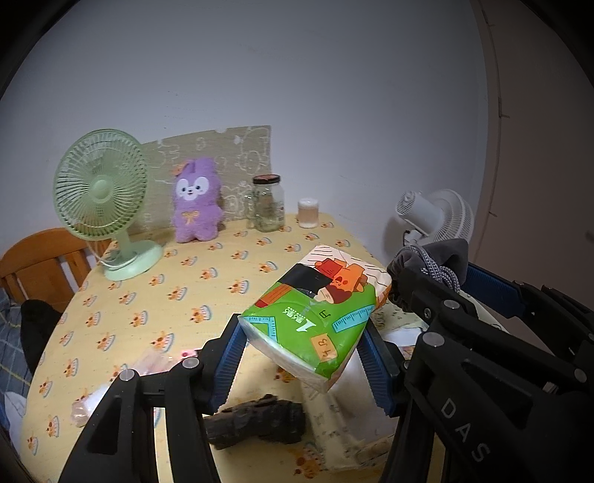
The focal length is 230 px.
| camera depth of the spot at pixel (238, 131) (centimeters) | 55.0 |
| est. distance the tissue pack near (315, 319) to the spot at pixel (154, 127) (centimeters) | 67.2 |
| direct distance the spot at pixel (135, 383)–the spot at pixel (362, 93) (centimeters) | 81.4 |
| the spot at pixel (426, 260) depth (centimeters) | 11.7 |
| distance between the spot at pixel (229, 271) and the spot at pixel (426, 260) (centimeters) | 37.8 |
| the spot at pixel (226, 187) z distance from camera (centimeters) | 61.8 |
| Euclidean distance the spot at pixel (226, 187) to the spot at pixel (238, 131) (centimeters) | 16.9 |
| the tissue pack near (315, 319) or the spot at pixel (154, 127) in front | tissue pack near (315, 319) |
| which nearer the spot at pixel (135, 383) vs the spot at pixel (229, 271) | spot at pixel (135, 383) |
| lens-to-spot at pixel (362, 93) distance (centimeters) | 57.0 |
